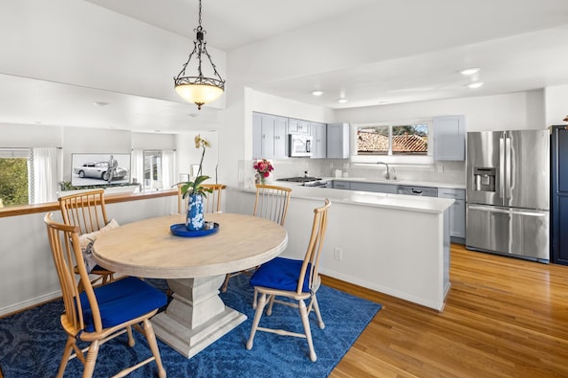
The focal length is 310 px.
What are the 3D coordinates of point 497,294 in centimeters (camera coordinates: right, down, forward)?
(208, 102, 298)

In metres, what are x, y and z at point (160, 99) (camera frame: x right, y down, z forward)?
(-1.36, -0.99, 3.37)

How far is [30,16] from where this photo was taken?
2.40 meters

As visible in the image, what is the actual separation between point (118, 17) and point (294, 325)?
3.21 meters

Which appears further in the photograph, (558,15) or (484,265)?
(484,265)

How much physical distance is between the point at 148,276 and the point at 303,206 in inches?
82.9

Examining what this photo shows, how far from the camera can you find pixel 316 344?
2.15m

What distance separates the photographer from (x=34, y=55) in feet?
8.04

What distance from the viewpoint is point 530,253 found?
3.94 meters

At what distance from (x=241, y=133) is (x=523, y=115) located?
4144mm

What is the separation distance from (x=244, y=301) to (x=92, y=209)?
1707 millimetres

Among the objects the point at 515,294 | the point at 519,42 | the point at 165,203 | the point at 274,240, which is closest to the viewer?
the point at 274,240

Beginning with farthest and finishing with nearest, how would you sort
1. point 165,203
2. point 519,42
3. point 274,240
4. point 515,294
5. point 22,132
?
point 22,132, point 165,203, point 515,294, point 519,42, point 274,240

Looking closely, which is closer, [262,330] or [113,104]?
[262,330]

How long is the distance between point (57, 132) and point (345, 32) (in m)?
7.55

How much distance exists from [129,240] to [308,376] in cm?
142

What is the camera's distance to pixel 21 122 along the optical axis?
658 cm

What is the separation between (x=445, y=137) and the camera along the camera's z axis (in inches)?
194

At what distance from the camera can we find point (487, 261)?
12.9 ft

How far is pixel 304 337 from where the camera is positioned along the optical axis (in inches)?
82.4

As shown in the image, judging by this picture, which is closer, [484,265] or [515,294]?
[515,294]

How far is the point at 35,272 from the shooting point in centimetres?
272

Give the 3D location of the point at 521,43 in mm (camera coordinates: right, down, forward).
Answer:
(1965, -1202, 2518)
